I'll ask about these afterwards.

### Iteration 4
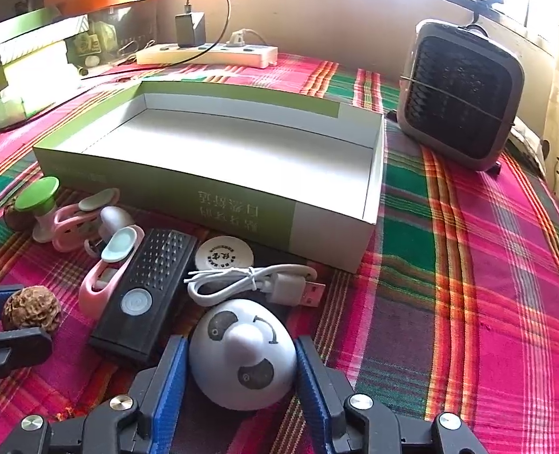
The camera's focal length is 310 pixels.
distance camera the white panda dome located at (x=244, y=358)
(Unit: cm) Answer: 9.9 centimeters
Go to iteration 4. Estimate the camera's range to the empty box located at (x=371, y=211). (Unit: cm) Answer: 14.2 centimeters

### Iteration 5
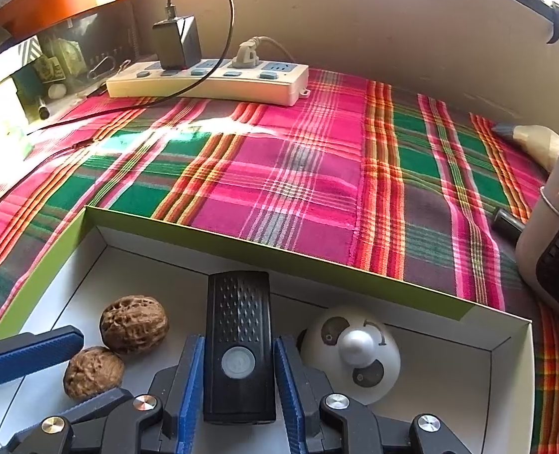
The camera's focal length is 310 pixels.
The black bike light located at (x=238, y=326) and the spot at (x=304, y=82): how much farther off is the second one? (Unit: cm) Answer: 20.7 centimeters

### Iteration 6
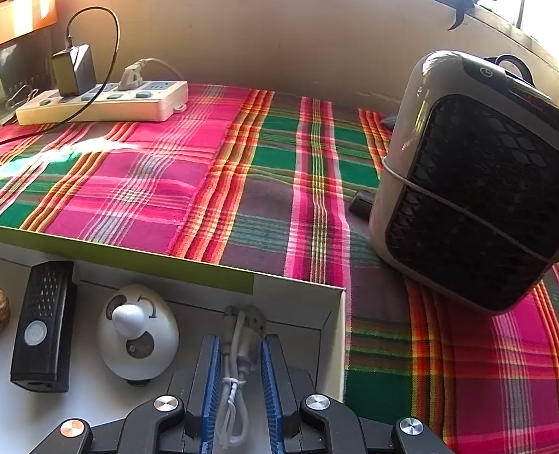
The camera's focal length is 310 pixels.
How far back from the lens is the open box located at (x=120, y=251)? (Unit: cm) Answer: 12.4 centimeters

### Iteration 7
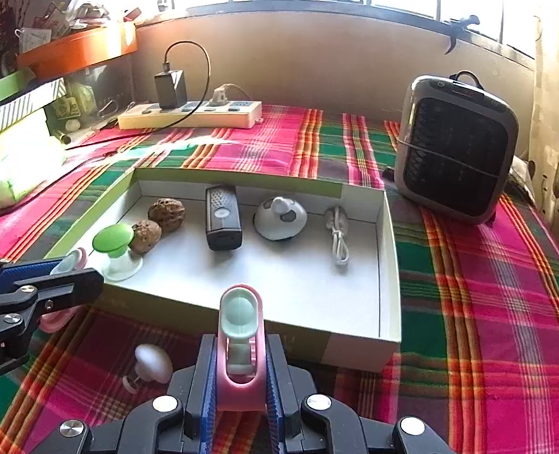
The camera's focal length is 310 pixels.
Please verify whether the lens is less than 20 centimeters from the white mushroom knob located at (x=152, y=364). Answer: yes
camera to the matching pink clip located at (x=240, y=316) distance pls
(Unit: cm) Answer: 11.2 centimeters
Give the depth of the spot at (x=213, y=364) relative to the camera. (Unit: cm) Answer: 9.4 centimeters
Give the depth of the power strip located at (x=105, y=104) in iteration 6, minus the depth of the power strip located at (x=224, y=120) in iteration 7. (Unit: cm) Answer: -16.5 centimeters

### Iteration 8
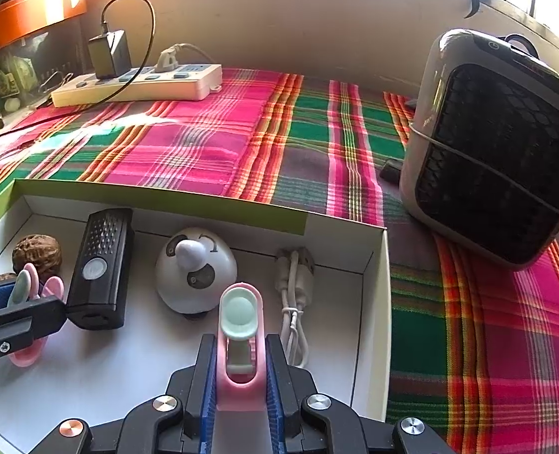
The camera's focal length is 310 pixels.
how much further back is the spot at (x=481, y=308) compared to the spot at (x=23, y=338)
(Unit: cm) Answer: 6.8 centimeters
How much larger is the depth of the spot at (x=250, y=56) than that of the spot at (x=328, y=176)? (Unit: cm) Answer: 23.6 centimeters
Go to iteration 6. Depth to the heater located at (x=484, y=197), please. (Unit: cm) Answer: 12.3 centimeters
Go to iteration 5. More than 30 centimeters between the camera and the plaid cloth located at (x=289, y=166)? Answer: no
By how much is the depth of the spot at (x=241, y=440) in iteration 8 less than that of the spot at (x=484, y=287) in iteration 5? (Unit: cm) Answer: 6.2 centimeters
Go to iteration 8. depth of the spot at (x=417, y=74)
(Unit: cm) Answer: 41.1 centimeters
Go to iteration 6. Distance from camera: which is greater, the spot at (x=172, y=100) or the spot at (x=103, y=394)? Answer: the spot at (x=172, y=100)
